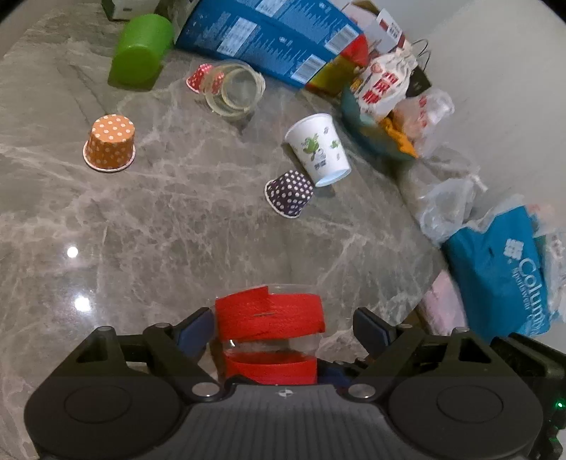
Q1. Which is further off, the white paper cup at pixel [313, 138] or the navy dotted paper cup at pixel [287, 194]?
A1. the white paper cup

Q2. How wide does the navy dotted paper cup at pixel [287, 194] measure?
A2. approximately 4.4 cm

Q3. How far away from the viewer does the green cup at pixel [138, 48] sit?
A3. approximately 17.9 cm

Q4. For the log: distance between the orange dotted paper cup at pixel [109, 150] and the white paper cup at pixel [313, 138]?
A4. approximately 22.8 cm

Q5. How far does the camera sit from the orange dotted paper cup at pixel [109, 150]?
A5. approximately 15.6 cm

